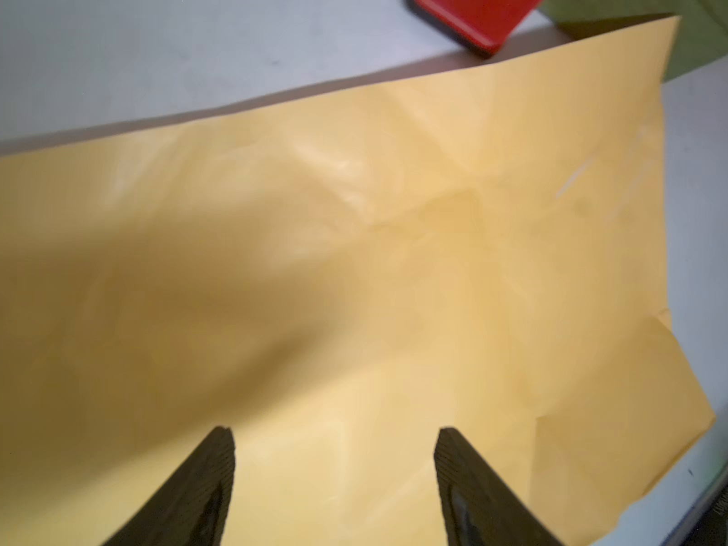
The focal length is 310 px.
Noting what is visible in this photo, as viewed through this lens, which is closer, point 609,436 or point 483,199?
point 483,199

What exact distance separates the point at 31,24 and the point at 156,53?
39 millimetres

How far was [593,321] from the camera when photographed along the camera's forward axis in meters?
0.223

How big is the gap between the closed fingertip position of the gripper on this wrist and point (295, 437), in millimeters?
51

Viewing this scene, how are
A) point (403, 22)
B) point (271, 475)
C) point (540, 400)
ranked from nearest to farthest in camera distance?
point (271, 475) → point (403, 22) → point (540, 400)

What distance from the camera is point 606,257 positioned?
0.231 meters

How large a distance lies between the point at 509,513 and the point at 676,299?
30.6 centimetres

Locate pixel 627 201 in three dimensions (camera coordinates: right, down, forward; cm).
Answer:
(19.2, -4.9, 24.3)

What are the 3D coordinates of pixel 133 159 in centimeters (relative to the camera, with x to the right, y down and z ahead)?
(-8.8, -4.0, 10.8)

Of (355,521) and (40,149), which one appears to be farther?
(355,521)

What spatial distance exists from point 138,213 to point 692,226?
15.95 inches

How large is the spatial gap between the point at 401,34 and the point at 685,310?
30.9 cm

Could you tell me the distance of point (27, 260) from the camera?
9.4 centimetres

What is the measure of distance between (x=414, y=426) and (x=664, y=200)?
270 mm

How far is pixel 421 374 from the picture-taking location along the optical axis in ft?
0.533

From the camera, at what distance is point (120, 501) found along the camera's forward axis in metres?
0.106

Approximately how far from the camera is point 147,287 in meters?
0.110

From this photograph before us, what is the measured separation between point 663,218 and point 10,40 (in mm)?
399

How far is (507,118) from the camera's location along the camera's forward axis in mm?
187

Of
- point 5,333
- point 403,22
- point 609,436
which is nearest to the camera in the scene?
point 5,333

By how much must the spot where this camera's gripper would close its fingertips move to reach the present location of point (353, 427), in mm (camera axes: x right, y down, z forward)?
(4, 19, 54)

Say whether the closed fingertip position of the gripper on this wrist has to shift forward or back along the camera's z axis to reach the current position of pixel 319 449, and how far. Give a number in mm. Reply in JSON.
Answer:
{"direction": "forward", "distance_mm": 47}

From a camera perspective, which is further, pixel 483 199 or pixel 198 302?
pixel 483 199

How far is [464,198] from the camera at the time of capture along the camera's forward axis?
17.4 cm

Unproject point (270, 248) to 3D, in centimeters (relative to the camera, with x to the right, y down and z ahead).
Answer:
(-4.1, -1.0, 13.0)

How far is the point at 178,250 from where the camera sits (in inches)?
4.50

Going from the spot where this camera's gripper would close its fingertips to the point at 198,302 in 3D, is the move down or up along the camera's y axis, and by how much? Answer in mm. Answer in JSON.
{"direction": "up", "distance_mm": 39}
